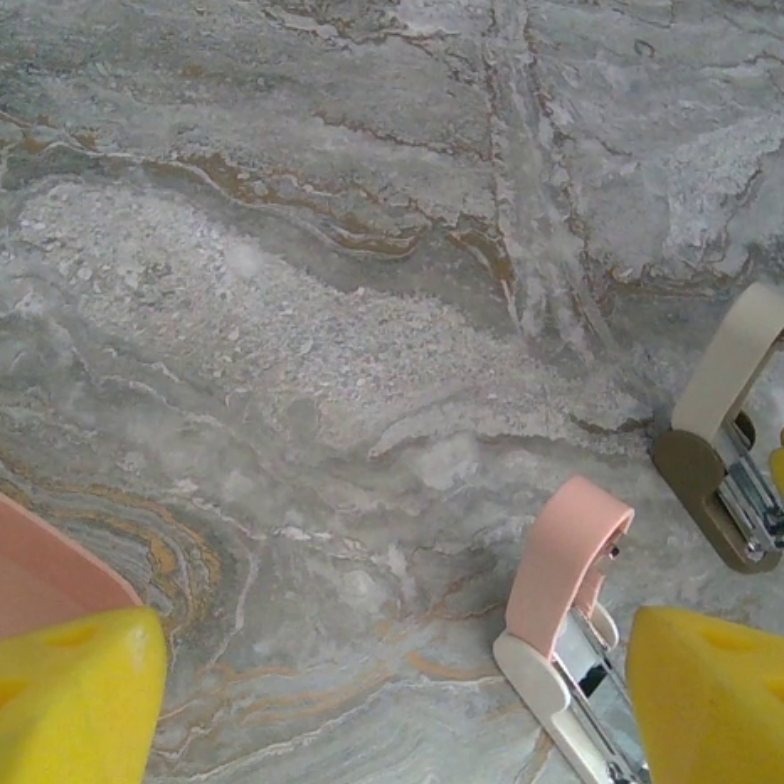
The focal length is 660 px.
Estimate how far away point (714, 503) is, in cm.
24.1
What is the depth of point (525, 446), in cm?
23.0
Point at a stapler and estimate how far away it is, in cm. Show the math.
Location: (556, 643)
Endpoints: (493, 645), (617, 637)
Span in the image = √((617 - 493)² + (645 - 637)²) = 124 px
Real span ≈ 3.6 cm
Distance = focal length · real span / span in the image = 660 · 3.6 / 124 = 19.2 cm
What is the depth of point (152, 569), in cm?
17.2
